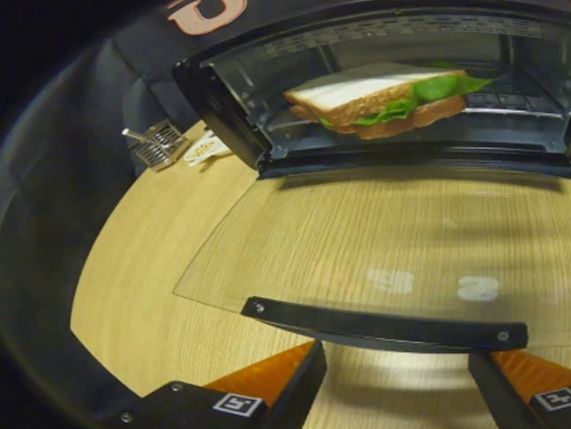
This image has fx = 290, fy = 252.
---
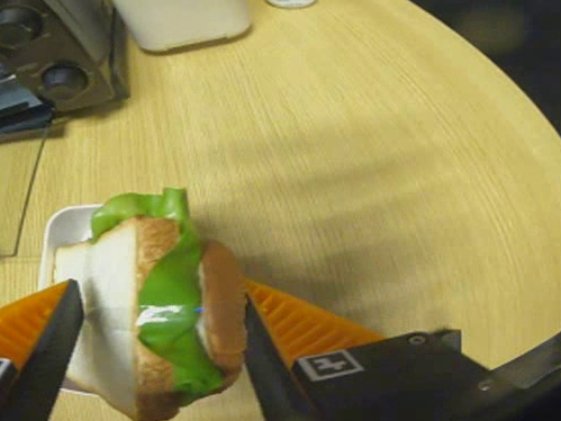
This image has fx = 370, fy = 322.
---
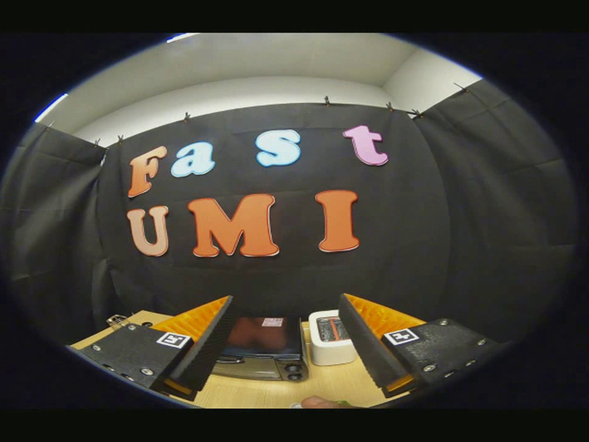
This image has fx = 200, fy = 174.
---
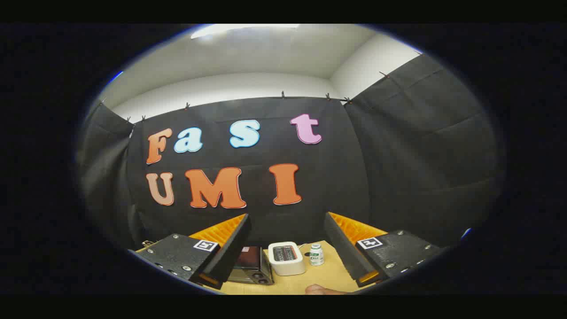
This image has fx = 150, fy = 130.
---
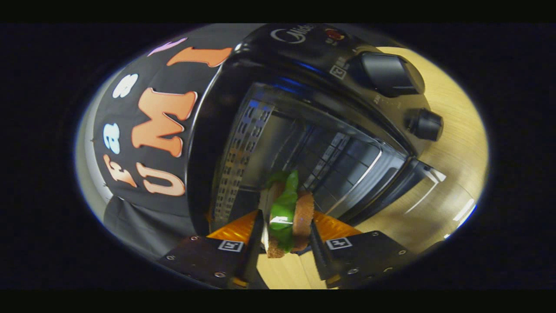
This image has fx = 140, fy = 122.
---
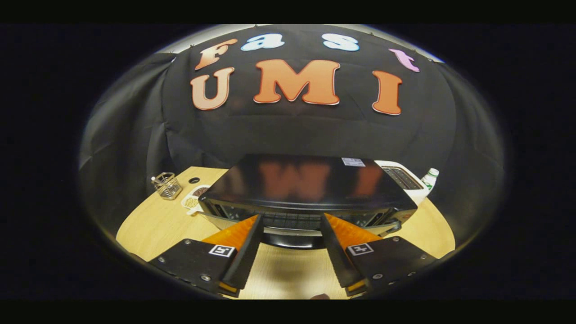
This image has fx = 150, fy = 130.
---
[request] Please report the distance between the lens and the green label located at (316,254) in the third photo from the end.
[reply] Approx. 20.7 in
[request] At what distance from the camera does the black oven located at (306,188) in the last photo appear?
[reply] Approx. 9.5 in
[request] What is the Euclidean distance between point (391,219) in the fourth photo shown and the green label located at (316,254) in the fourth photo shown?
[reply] Approx. 23.1 in
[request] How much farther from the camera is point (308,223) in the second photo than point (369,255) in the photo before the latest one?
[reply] 8.0 in
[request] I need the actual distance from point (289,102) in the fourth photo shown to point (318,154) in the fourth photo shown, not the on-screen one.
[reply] Approx. 18.3 in
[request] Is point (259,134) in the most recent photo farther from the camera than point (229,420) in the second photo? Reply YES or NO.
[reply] YES
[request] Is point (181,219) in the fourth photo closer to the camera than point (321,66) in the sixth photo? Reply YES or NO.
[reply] NO
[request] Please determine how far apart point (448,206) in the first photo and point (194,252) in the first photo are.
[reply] Approx. 9.5 in
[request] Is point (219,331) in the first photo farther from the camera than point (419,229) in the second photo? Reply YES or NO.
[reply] NO
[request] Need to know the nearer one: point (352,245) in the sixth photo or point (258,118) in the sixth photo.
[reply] Point (352,245) in the sixth photo
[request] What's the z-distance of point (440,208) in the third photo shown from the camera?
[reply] Approx. 30.2 in
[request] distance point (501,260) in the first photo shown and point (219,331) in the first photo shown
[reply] Approx. 8.5 in
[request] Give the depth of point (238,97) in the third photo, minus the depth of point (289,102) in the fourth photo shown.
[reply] 10.5 in
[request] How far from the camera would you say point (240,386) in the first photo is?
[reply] Approx. 3.8 in
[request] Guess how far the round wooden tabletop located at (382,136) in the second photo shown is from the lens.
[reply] Approx. 11.0 in
